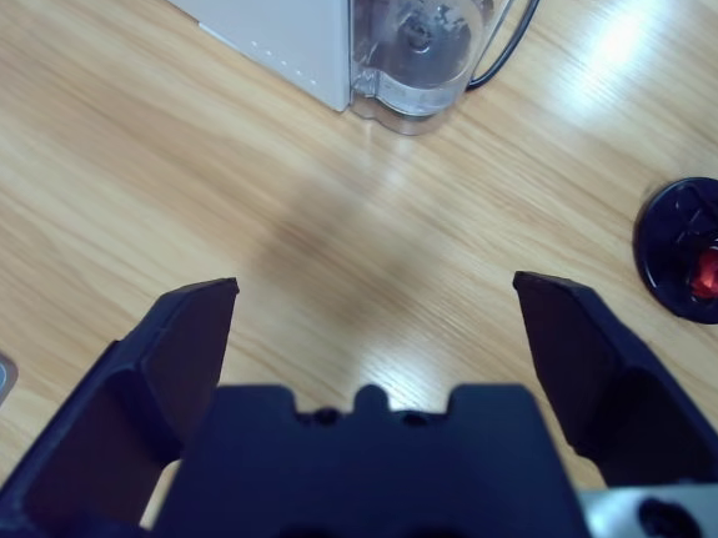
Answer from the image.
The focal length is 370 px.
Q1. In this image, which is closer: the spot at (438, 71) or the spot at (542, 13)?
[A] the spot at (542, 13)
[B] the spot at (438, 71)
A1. B

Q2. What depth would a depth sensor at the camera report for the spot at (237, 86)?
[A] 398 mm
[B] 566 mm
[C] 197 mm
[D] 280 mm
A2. D

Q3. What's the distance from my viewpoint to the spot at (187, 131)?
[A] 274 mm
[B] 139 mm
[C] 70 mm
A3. A

